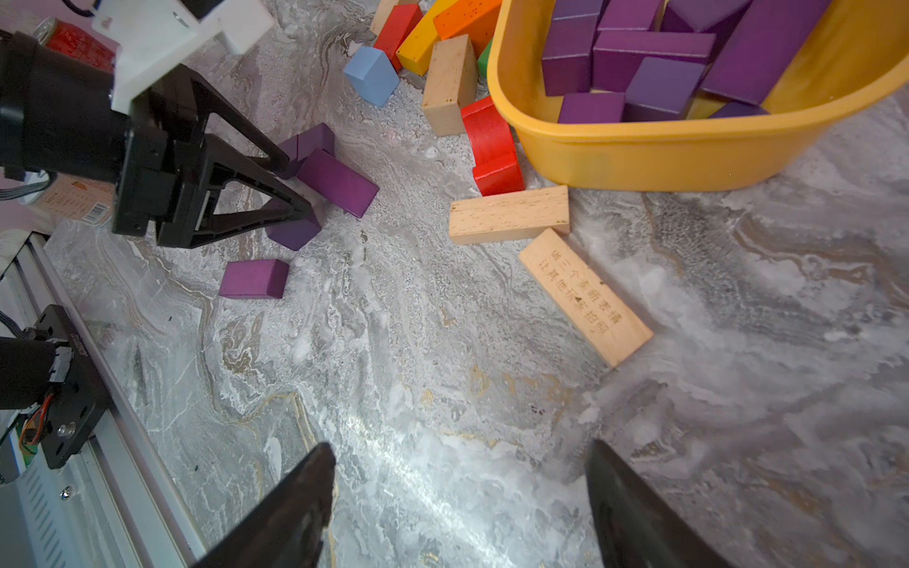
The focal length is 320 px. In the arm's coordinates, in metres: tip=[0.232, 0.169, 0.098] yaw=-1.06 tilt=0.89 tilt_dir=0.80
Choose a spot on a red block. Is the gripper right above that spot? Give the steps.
Red block: at (402, 22)
Going straight down, the gripper lands at: (510, 440)
Error right in the image ~ -0.079 m
Error up in the image ~ 0.324 m
Image right, in the arm's axes = (cos(yaw), sin(yaw)) = (cos(-1.06), sin(-1.06)) = (0.489, -0.872)
Image up, in the arm's axes = (-sin(yaw), cos(yaw)) = (0.872, 0.489)
Move = error right * image right + error up * image up = -0.079 * (0.489, -0.872) + 0.324 * (0.872, 0.489) = (0.244, 0.227) m
New position = tip + move = (0.232, 0.169) + (0.244, 0.227) = (0.476, 0.396) m
Length of the move = sqrt(0.244**2 + 0.227**2) = 0.333 m
Lined up (within 0.02 m)? 0.333 >= 0.02, so no
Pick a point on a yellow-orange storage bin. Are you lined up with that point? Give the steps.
Yellow-orange storage bin: at (573, 152)
Going straight down, the gripper lands at: (510, 440)
Error right in the image ~ 0.047 m
Error up in the image ~ 0.124 m
Image right, in the arm's axes = (cos(yaw), sin(yaw)) = (cos(-1.06), sin(-1.06)) = (0.489, -0.872)
Image up, in the arm's axes = (-sin(yaw), cos(yaw)) = (0.872, 0.489)
Move = error right * image right + error up * image up = 0.047 * (0.489, -0.872) + 0.124 * (0.872, 0.489) = (0.131, 0.020) m
New position = tip + move = (0.232, 0.169) + (0.131, 0.020) = (0.363, 0.189) m
Length of the move = sqrt(0.131**2 + 0.020**2) = 0.133 m
Lined up (within 0.02 m)? 0.133 >= 0.02, so no
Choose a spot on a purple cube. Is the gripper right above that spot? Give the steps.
Purple cube: at (253, 279)
Going straight down, the gripper lands at: (510, 440)
Error right in the image ~ -0.203 m
Error up in the image ~ 0.106 m
Image right, in the arm's axes = (cos(yaw), sin(yaw)) = (cos(-1.06), sin(-1.06)) = (0.489, -0.872)
Image up, in the arm's axes = (-sin(yaw), cos(yaw)) = (0.872, 0.489)
Move = error right * image right + error up * image up = -0.203 * (0.489, -0.872) + 0.106 * (0.872, 0.489) = (-0.007, 0.229) m
New position = tip + move = (0.232, 0.169) + (-0.007, 0.229) = (0.225, 0.398) m
Length of the move = sqrt((-0.007)**2 + 0.229**2) = 0.229 m
Lined up (within 0.02 m)? 0.229 >= 0.02, so no
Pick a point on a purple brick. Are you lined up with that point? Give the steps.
Purple brick: at (774, 28)
Going straight down, the gripper lands at: (510, 440)
Error right in the image ~ 0.146 m
Error up in the image ~ 0.177 m
Image right, in the arm's axes = (cos(yaw), sin(yaw)) = (cos(-1.06), sin(-1.06)) = (0.489, -0.872)
Image up, in the arm's axes = (-sin(yaw), cos(yaw)) = (0.872, 0.489)
Move = error right * image right + error up * image up = 0.146 * (0.489, -0.872) + 0.177 * (0.872, 0.489) = (0.226, -0.041) m
New position = tip + move = (0.232, 0.169) + (0.226, -0.041) = (0.458, 0.128) m
Length of the move = sqrt(0.226**2 + (-0.041)**2) = 0.230 m
Lined up (within 0.02 m)? 0.230 >= 0.02, so no
